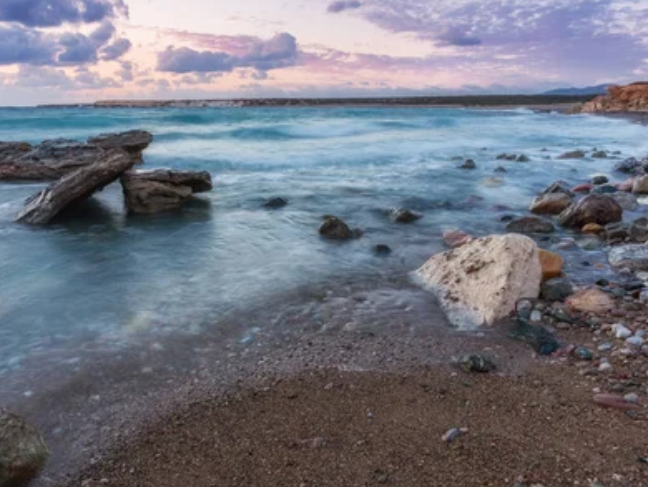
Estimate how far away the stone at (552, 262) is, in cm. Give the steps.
Edges: (545, 249), (545, 280)
True size: about 37.5 cm
Size in pixels = 280 - 249 = 31 px
Focal length: about 510 px
Distance from the camera = focal length * true size / size in pixels = 510 * 37.5 / 31 = 616.9 cm
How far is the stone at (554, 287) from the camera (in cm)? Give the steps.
Edges: (540, 289), (573, 289)
True size: about 35.5 cm
Size in pixels = 573 - 540 = 33 px
Distance from the camera = focal length * true size / size in pixels = 510 * 35.5 / 33 = 548.6 cm
